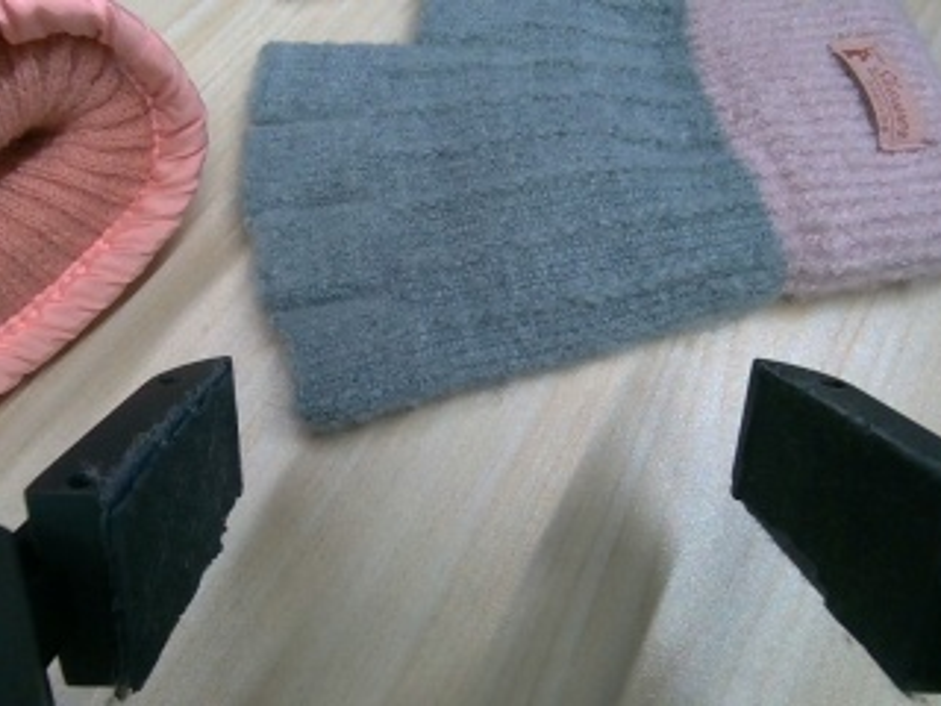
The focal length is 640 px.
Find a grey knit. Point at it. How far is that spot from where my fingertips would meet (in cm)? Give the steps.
Where the fingertips would meet: at (487, 395), depth ~ 11.4 cm
Grey knit: at (507, 222), depth ~ 13.1 cm
Forward = object depth - fingertip depth = 13.1 - 11.4 = 1.7 cm
Right of the fingertips ~ 0.6 cm
Down from the fingertips ~ -3.4 cm
Distance = sqrt(forward**2 + right**2 + down**2) = sqrt(1.7**2 + 0.6**2 + (-3.4)**2) = 3.8 cm
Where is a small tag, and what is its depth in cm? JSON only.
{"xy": [880, 77], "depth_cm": 14.8}
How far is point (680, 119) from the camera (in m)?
0.144
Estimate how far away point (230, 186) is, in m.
0.140
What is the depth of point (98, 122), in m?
0.110
